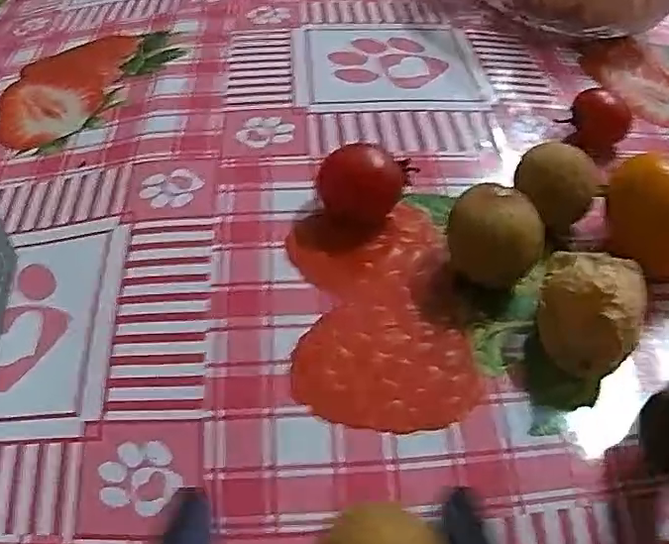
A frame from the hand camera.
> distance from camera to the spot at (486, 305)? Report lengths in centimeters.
Around 15.6 centimeters.
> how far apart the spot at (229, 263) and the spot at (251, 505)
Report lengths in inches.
Around 2.7 inches.
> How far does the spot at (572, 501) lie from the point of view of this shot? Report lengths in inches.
Around 4.7 inches.
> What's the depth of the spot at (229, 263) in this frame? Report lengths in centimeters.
Around 16.4 centimeters.
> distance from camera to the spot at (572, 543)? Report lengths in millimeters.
Around 114 millimeters.
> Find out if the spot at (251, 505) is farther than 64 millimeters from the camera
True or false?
True.
